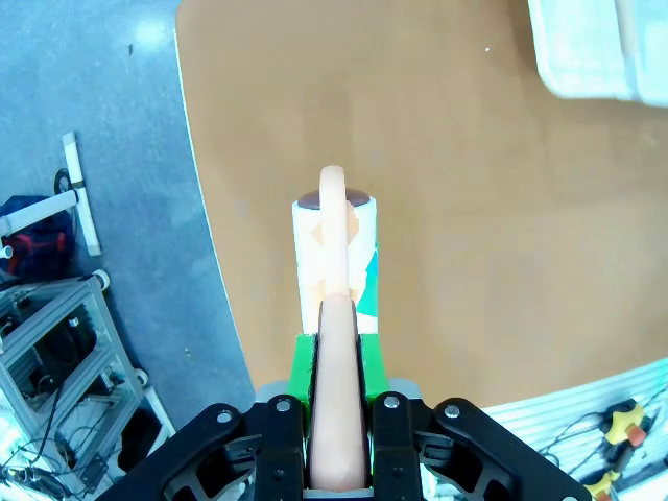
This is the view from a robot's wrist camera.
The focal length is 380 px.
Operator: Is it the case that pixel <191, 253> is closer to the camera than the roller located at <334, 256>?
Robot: No.
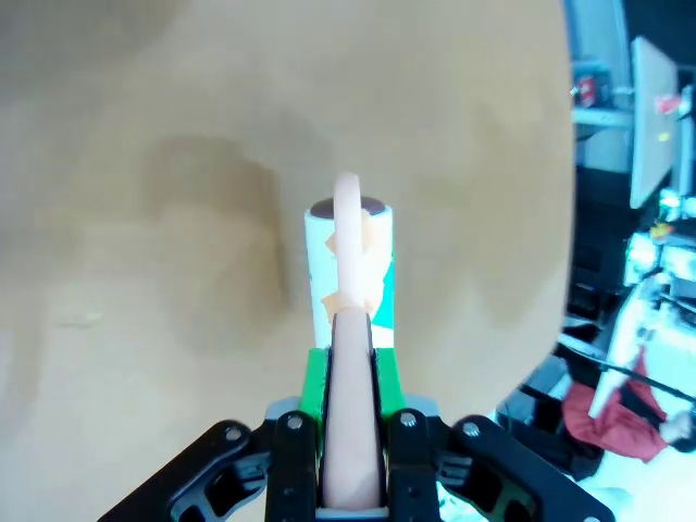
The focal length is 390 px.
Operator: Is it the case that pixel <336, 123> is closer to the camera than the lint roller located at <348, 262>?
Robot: No.
